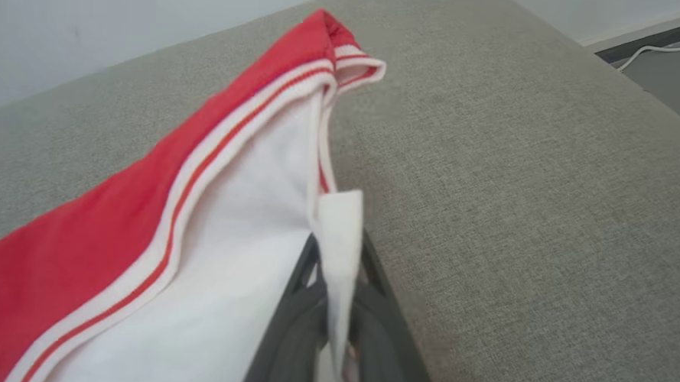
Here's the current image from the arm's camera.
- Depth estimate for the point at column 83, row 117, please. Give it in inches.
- Roughly 9.5 inches from the viewpoint.
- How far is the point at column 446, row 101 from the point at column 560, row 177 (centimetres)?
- Close to 7.7 centimetres.
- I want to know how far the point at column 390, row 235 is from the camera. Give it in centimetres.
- Around 16.8 centimetres.
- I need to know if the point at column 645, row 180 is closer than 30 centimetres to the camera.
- Yes
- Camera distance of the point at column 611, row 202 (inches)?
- I'd say 6.4 inches.
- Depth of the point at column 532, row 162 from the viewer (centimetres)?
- 18.4 centimetres or so.
